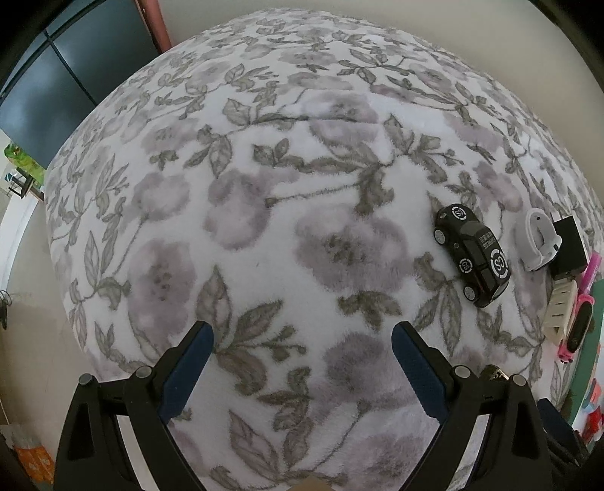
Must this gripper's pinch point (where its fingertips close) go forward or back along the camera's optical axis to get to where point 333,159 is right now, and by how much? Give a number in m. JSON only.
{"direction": "forward", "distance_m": 0.031}

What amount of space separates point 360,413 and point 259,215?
0.465ft

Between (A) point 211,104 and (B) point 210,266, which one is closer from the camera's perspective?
(B) point 210,266

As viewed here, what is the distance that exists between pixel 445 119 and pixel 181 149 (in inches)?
9.85

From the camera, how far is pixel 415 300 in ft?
0.43

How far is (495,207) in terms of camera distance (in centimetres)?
14.6

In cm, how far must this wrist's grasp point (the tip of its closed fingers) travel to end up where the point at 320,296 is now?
1.8

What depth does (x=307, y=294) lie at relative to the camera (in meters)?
0.14

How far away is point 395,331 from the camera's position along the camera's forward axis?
107 millimetres

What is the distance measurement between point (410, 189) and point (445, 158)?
5.8cm

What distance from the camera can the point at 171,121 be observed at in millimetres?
194

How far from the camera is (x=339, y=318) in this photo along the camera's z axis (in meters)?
0.13

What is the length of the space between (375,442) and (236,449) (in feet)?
0.29

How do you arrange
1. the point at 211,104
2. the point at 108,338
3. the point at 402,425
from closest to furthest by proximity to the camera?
the point at 402,425 → the point at 108,338 → the point at 211,104

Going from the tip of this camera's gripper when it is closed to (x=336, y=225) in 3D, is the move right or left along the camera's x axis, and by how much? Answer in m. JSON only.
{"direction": "right", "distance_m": 0.023}

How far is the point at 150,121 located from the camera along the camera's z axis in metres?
0.20

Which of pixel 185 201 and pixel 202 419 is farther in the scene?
pixel 185 201

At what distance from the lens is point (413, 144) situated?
0.16 meters

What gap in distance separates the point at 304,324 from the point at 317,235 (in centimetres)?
5.6

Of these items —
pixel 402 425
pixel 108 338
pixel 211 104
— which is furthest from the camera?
pixel 211 104

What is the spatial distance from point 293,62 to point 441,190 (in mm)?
235

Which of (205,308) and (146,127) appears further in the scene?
(146,127)

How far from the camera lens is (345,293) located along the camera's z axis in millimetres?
135

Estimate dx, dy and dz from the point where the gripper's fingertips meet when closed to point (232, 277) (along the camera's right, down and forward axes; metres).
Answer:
(-0.043, -0.024, 0.010)

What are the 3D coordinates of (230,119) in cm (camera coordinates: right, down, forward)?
(-6.7, -13.3, 18.3)

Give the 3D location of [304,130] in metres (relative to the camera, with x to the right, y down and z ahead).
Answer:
(0.003, -0.107, 0.172)

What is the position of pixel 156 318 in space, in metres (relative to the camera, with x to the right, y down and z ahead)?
(-0.101, 0.041, 0.136)
